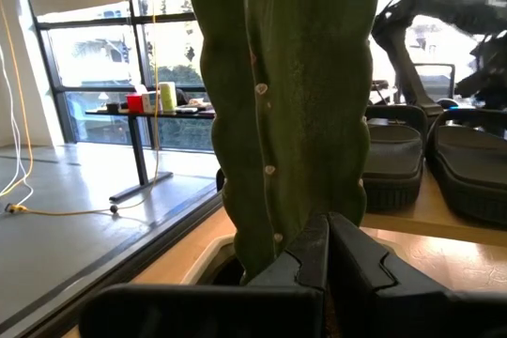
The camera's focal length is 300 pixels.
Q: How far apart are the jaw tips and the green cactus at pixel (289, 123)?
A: 1.5 in in a straight line.
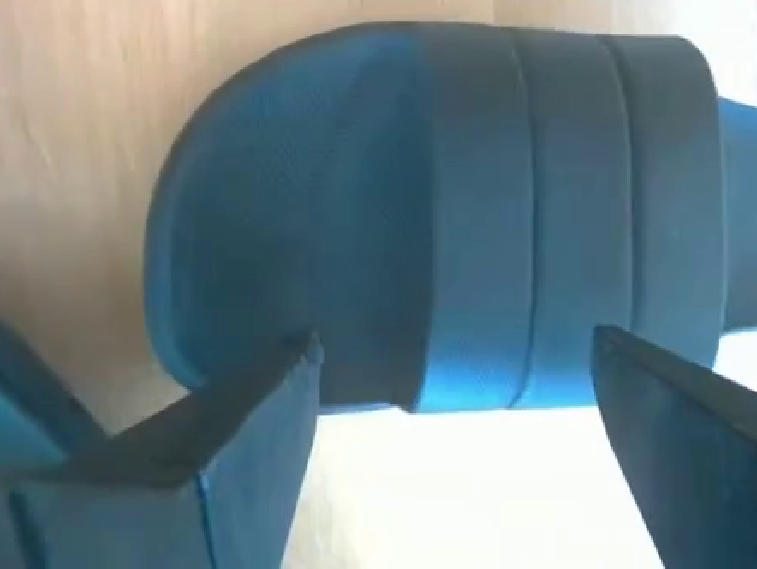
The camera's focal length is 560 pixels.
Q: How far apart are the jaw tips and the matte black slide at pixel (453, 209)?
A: 1.1 in in a straight line.
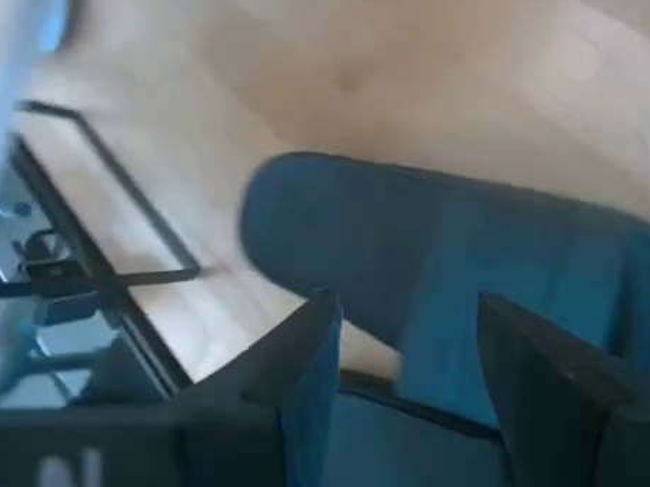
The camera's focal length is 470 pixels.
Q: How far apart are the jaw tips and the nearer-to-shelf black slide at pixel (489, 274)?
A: 3.4 in in a straight line.
